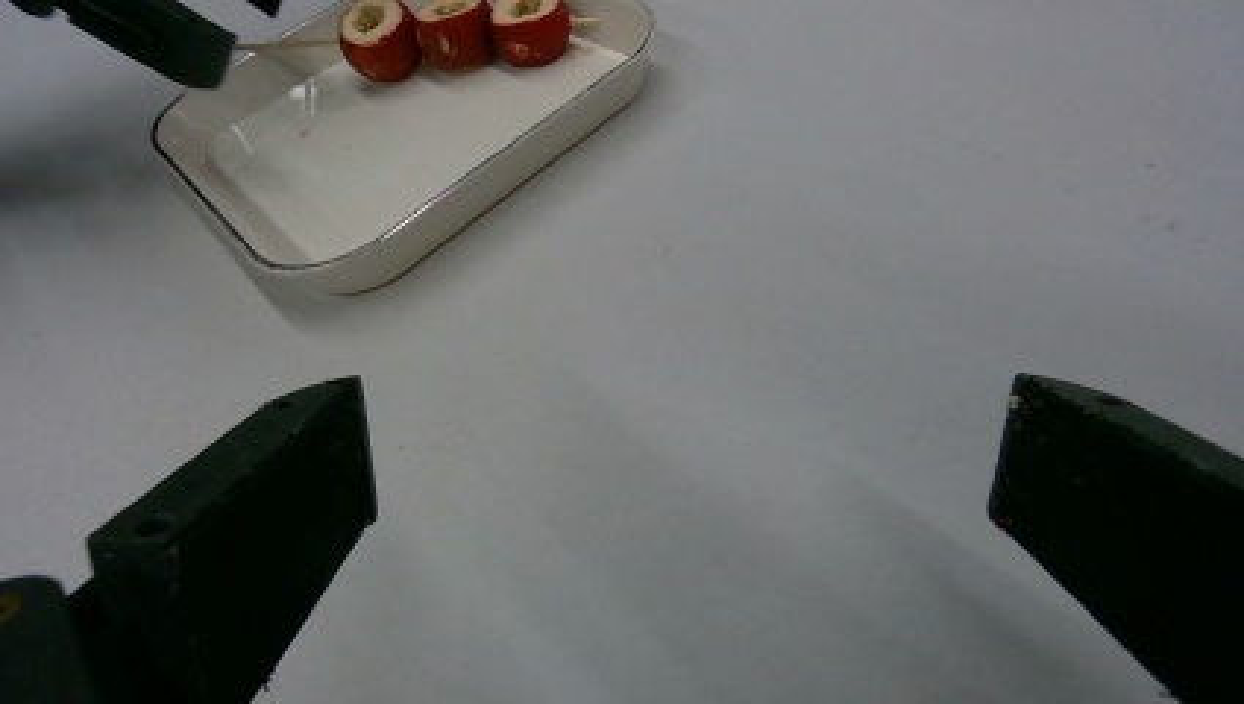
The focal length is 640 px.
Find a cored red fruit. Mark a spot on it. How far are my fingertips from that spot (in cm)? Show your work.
Where the fingertips would meet: at (671, 388), depth ≈ 11.2 cm
Cored red fruit: at (382, 51), depth ≈ 23.6 cm
Forward = object depth - fingertip depth = 23.6 - 11.2 = 12.4 cm
Right of the fingertips ≈ -9.7 cm
Down from the fingertips ≈ -11.8 cm
Distance = √(forward² + right² + down²) = √(12.4² + (-9.7)² + (-11.8)²) = 19.7 cm
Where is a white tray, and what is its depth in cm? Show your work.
Position in the image: (335, 168)
Opposite edges: (185, 192), (597, 125)
Span in pixels = √((597 - 185)² + (192 - 125)²) = 417 px
Real span ≈ 13.3 cm
Distance = focal length × real span / span in pixels = 640 × 13.3 / 417 = 20.4 cm
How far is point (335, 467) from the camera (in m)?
0.08
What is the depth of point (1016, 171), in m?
0.17
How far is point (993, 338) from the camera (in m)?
0.14
